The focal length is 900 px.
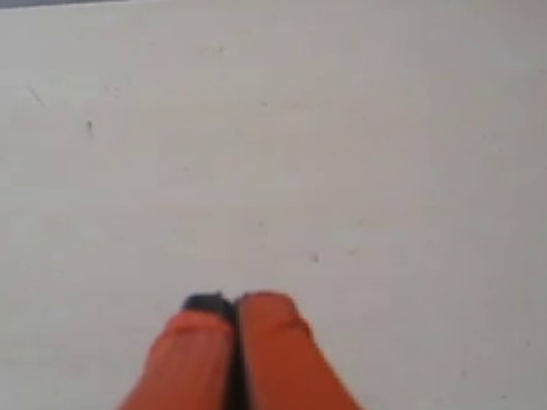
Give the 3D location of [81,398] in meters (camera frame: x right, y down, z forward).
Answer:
(-0.080, 0.080, 0.385)

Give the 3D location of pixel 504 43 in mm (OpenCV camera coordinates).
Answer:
(157, -111, 614)

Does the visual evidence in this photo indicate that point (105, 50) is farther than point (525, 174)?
Yes

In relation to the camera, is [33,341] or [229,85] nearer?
[33,341]

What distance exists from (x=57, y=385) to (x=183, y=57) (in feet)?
0.95

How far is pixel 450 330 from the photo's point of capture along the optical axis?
16.05 inches

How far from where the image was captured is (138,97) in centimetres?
57.5

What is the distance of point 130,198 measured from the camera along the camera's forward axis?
49.1 centimetres

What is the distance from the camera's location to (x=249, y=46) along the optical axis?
62.5cm

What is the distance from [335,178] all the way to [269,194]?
0.04 meters

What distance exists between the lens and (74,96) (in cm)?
58.0

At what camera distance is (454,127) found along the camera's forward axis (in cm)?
53.4

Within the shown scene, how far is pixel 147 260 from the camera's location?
451mm

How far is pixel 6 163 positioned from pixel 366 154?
0.21 meters

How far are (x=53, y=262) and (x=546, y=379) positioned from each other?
23.5 cm

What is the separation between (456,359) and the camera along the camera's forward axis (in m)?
0.40

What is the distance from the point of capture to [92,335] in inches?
16.23

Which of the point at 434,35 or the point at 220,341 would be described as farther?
the point at 434,35

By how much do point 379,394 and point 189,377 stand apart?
299mm

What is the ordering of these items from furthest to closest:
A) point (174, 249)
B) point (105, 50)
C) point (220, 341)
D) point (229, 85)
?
point (105, 50) → point (229, 85) → point (174, 249) → point (220, 341)

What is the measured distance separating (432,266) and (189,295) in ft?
0.38

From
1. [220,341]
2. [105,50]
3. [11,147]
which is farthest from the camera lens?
[105,50]

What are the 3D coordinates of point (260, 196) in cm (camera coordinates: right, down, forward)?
(-0.7, -0.5, 48.7)
